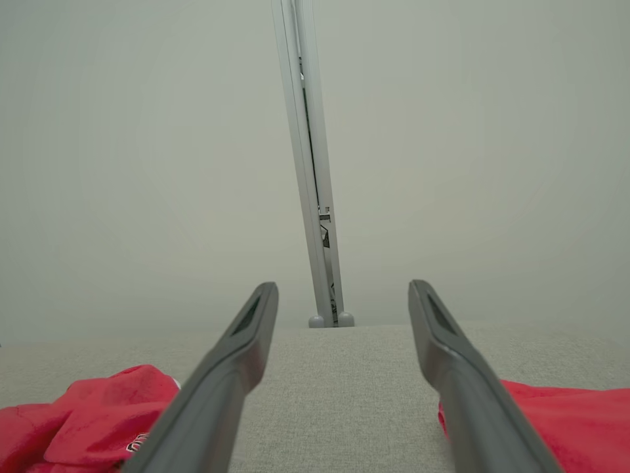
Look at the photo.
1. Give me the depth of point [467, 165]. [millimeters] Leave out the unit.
645
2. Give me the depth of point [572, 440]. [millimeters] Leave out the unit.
198
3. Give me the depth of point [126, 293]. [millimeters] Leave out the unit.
834
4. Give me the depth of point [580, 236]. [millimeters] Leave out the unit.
639
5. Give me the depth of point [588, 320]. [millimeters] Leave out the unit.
678
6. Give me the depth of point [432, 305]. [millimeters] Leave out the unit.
90
